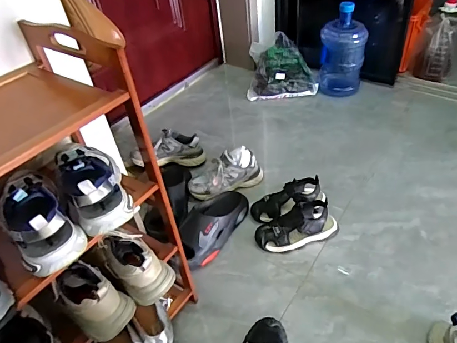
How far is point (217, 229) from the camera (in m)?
1.03
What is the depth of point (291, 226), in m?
1.00
